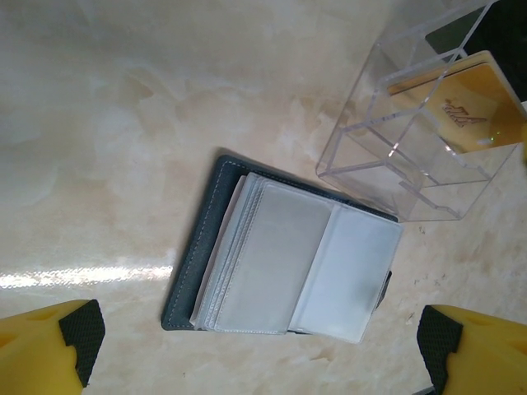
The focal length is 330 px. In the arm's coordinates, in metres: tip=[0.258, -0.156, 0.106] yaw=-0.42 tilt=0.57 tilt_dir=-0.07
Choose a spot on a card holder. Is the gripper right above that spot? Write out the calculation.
Card holder: at (264, 271)
Where the gripper would land: (168, 224)
Offset right in the image ≈ 0.052 m
Offset up in the image ≈ -0.035 m
Image right, in the arm's axes = (cos(yaw), sin(yaw)) = (cos(-0.42), sin(-0.42)) = (0.913, -0.408)
Image up, in the arm's axes = (-sin(yaw), cos(yaw)) = (0.408, 0.913)
Move = offset right * image right + offset up * image up = 0.052 * (0.913, -0.408) + (-0.035) * (0.408, 0.913) = (0.033, -0.053) m
New position = tip + move = (0.258, -0.156) + (0.033, -0.053) = (0.291, -0.209) m
Distance to move = sqrt(0.033^2 + (-0.053)^2) = 0.062 m
Lined up (within 0.02 m)? 0.062 >= 0.02, so no
